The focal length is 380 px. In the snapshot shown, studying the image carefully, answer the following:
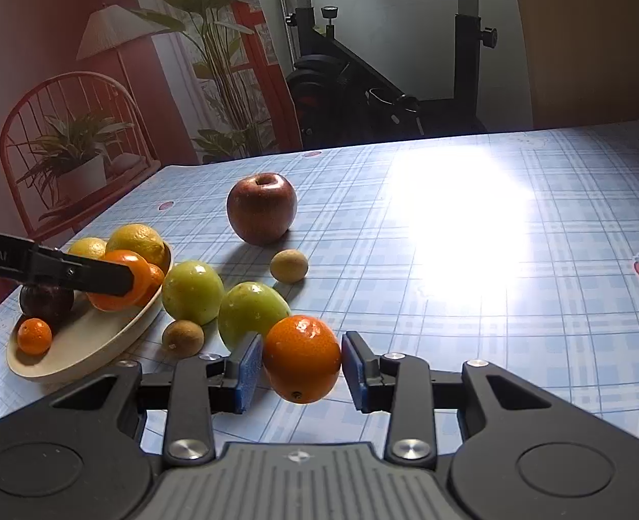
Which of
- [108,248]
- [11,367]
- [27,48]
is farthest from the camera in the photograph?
[27,48]

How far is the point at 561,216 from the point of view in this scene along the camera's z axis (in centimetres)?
27.3

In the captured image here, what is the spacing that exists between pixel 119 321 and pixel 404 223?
10.22 inches

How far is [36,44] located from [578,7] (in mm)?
1132

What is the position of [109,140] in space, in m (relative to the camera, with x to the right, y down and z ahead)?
(-0.551, -0.315, 0.882)

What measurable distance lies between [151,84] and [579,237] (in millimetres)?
1046

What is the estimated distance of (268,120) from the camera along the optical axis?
1204mm

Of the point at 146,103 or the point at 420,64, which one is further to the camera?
the point at 420,64

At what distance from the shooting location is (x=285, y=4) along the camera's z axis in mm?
1417

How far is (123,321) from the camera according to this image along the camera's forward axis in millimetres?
298

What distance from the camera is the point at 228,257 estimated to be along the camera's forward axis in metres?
0.353

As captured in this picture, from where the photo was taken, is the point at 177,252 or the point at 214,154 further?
the point at 214,154

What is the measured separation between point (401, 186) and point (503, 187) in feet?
0.341

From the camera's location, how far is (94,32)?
753 millimetres

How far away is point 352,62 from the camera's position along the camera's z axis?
1.105 metres

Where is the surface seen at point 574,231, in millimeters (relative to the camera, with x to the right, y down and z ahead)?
(198, -20, 253)

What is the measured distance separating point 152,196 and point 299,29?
0.911 m

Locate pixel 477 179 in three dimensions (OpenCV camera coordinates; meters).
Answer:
(0.157, -0.078, 0.356)

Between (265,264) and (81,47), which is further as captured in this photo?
(81,47)

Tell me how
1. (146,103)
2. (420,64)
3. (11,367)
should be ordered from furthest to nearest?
(420,64), (146,103), (11,367)

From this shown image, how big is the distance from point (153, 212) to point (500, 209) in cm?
44.1

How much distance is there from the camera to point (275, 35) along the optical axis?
1.303 metres

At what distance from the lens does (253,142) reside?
1.188 metres
